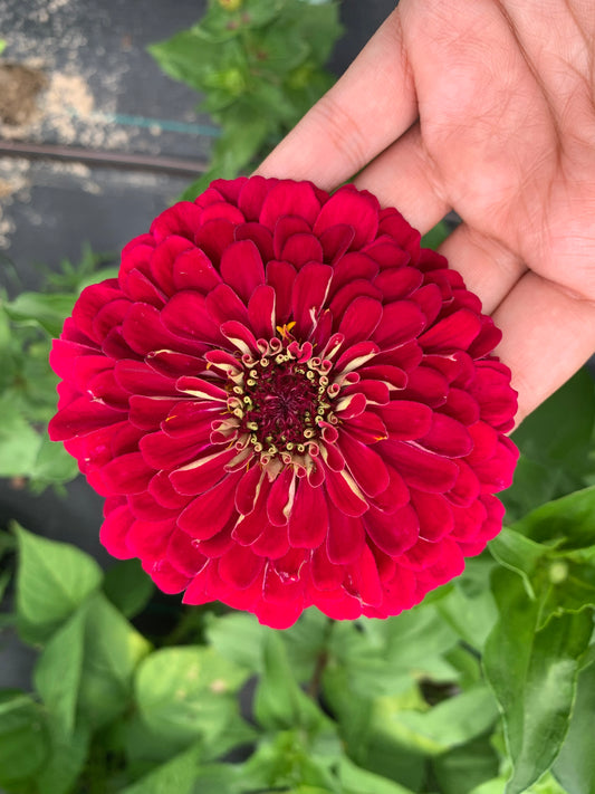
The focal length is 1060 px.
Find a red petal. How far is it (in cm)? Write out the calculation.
Position in the image: (421, 467)
Opposite edges: (380, 442), (453, 484)
Size in the image = √((453 - 380)² + (484 - 442)²) = 84 px
Actual size ≈ 1.9 cm
Distance = focal length · actual size / size in the image = 1060 · 1.9 / 84 = 24.0 cm
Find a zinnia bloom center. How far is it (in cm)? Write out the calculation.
Position in the image: (282, 400)
Opposite edges: (284, 329), (284, 461)
Size in the image = 461 - 329 = 132 px
Actual size ≈ 3.2 cm
Distance = focal length · actual size / size in the image = 1060 · 3.2 / 132 = 25.7 cm
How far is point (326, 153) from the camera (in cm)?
28.2
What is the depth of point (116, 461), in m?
0.23
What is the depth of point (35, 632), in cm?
35.3
